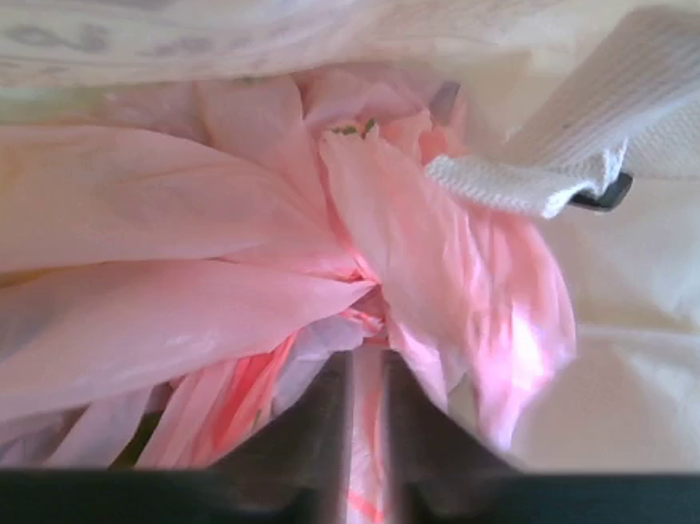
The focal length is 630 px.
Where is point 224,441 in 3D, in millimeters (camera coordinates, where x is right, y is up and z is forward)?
(-33, -48, 167)

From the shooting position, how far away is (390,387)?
4.47 inches

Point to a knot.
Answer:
[371,297]

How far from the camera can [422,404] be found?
10.3 centimetres

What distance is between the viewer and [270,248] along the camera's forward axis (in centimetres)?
17.5

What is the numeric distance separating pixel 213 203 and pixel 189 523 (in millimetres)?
147

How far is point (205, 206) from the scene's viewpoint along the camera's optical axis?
17.3 cm

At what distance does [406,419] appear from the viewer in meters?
0.096

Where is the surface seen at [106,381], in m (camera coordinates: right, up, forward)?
(-0.057, -0.028, 0.149)

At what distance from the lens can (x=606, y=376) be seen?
260 mm

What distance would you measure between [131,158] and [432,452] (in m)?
0.125

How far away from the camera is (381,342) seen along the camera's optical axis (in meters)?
0.186

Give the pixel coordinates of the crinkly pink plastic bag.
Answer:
(101, 289)

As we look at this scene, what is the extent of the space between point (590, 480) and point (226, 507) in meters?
0.021

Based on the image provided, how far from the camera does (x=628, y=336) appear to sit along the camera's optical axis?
0.257 meters
